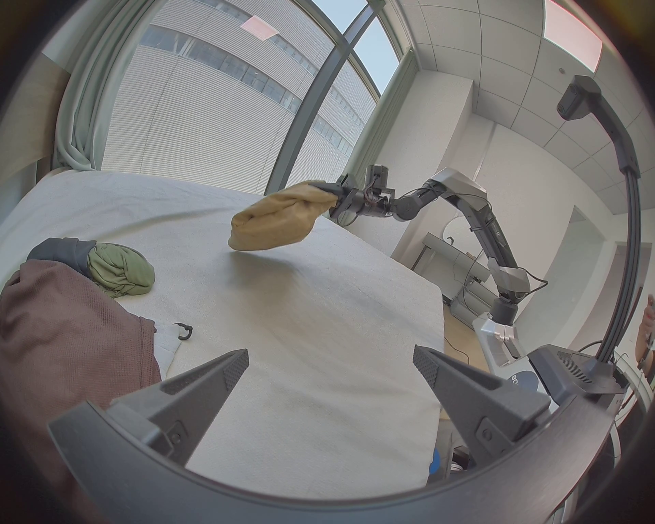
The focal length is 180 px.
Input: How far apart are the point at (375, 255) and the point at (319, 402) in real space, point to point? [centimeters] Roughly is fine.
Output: It's about 98 cm.
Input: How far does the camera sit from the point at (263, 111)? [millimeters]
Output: 1032 mm from the camera.
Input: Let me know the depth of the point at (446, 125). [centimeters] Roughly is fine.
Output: The point at (446, 125) sits about 154 cm away.
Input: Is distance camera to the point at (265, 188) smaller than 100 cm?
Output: No
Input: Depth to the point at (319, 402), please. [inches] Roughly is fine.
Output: Its depth is about 8 in.
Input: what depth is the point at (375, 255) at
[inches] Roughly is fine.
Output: The point at (375, 255) sits about 43 in away.
